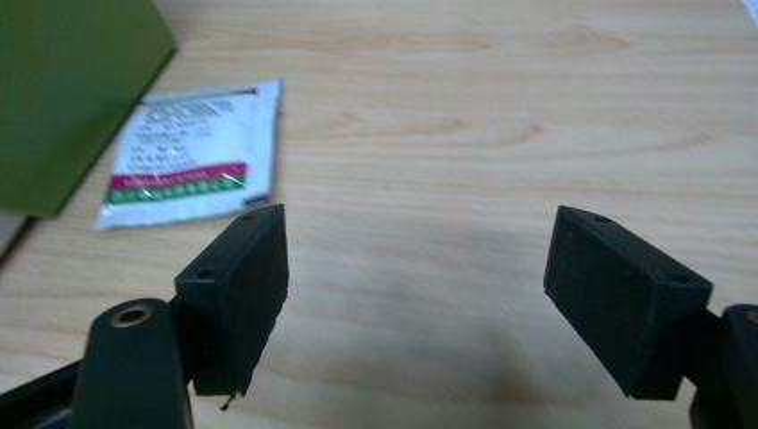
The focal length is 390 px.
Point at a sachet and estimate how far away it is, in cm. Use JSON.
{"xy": [186, 156], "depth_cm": 16.6}
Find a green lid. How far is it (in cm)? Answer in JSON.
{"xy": [63, 99], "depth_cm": 16.0}
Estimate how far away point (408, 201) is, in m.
0.15
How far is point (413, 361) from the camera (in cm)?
12.0
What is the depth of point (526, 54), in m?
0.20
